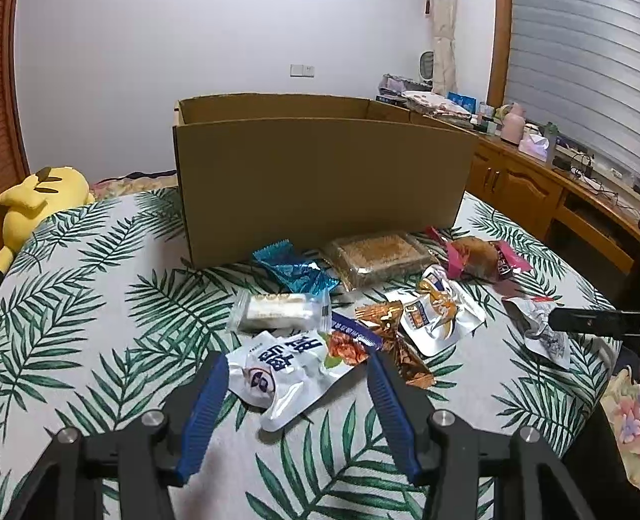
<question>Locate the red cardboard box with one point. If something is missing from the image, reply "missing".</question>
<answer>missing</answer>
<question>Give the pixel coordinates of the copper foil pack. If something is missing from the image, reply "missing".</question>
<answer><395, 337></answer>
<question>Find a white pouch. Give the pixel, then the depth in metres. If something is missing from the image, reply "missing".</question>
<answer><289, 374>, 0.155 m</answer>
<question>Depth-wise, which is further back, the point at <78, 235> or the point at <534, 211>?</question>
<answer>point at <534, 211></answer>
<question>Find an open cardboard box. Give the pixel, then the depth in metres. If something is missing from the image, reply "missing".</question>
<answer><322, 186>, 0.250 m</answer>
